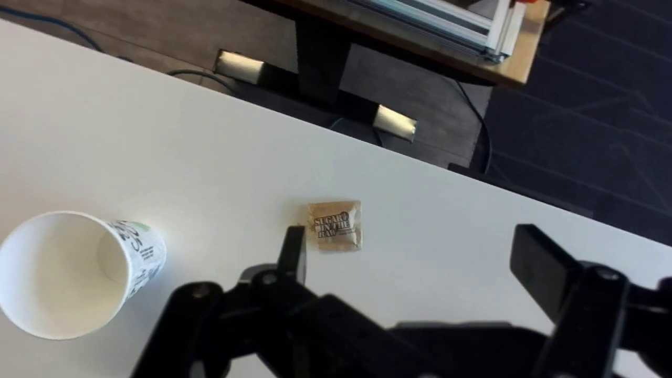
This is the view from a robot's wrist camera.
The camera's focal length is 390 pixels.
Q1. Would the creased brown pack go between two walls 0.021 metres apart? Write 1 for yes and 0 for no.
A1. 0

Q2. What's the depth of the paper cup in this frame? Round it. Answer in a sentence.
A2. The paper cup sits about 0.33 metres away.

